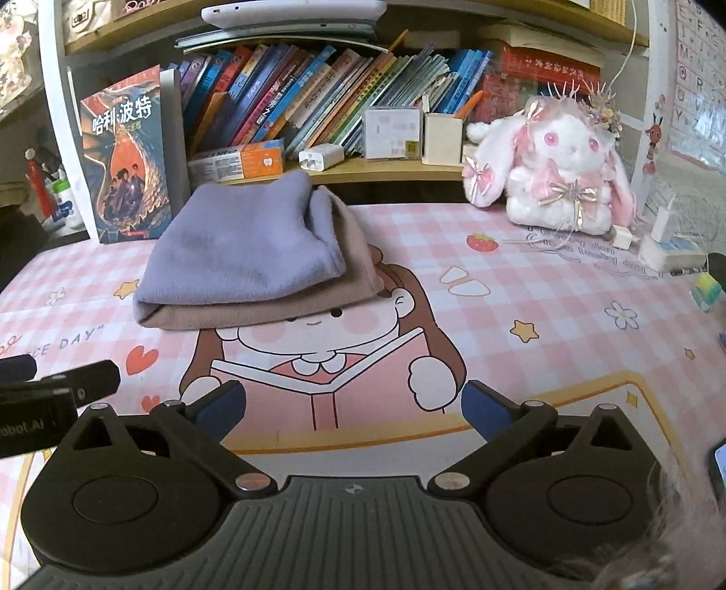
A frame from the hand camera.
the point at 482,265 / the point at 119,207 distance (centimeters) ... 47.4
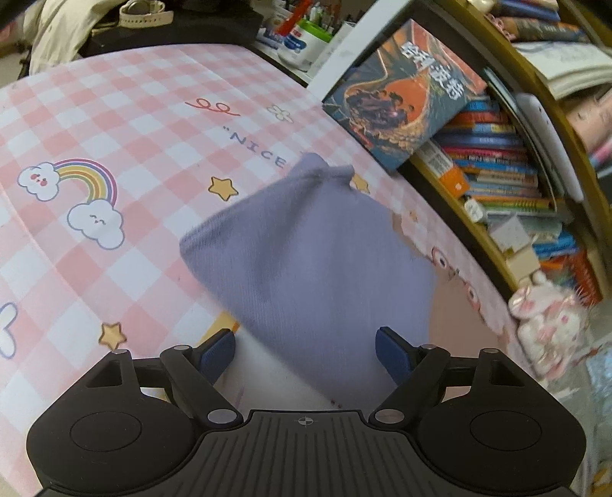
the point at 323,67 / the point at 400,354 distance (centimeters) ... 48.7
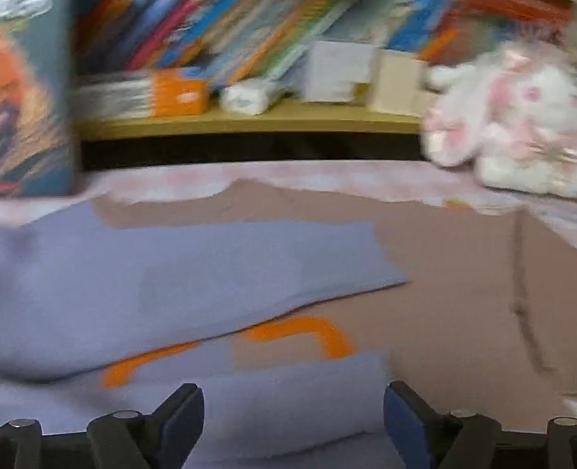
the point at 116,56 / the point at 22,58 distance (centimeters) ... 14.3
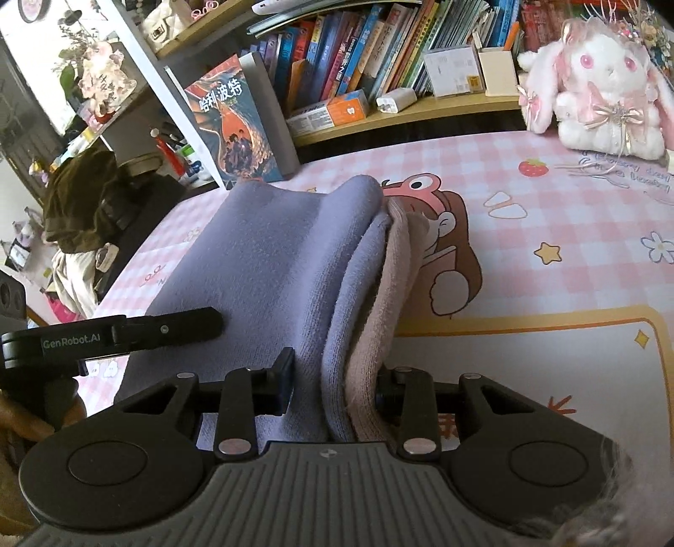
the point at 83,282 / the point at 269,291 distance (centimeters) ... 68.7
